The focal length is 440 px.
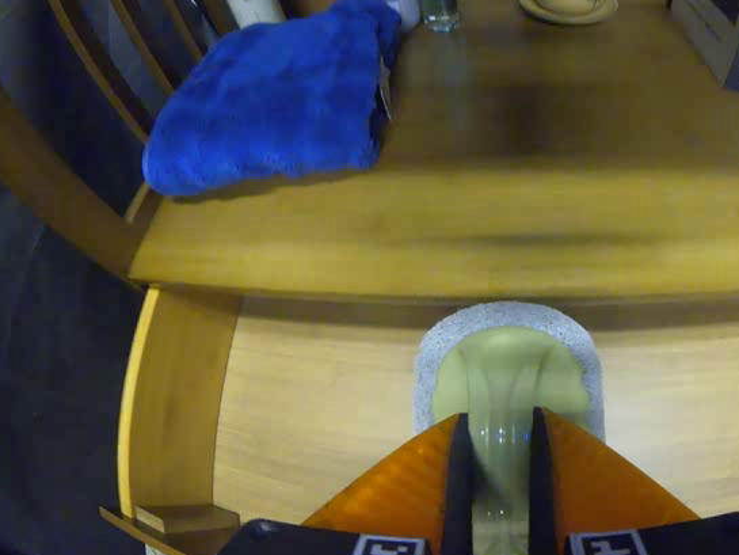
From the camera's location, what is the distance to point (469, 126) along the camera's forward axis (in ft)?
0.893

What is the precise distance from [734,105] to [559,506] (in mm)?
329

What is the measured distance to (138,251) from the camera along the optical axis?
0.309 metres

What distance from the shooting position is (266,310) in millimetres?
399

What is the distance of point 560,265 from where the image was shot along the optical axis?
0.206 metres

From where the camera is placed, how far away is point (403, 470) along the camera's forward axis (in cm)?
10.9

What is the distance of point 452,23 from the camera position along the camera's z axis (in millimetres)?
338

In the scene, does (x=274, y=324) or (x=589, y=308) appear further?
(x=274, y=324)

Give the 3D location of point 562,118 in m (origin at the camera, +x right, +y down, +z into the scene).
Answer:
(0.122, -0.121, 0.254)

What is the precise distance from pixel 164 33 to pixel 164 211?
163mm

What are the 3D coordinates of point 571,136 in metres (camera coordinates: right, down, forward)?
(0.123, -0.103, 0.245)

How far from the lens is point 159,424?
29.6 cm

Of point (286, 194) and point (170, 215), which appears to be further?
point (170, 215)

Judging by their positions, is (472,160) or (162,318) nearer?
(472,160)

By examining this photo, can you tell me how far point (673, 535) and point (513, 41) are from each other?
0.396m

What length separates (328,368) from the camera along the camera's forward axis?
0.354 meters

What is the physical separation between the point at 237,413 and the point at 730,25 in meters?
0.530

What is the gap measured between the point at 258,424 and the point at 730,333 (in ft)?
1.277

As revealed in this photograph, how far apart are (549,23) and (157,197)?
38.3 cm

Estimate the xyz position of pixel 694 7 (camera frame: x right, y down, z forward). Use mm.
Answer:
(258, -272, 234)

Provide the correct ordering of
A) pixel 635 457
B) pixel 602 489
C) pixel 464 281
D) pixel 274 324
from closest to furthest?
pixel 602 489
pixel 464 281
pixel 635 457
pixel 274 324

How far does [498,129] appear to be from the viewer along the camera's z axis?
265 millimetres

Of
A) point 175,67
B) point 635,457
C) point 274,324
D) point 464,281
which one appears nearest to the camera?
point 464,281
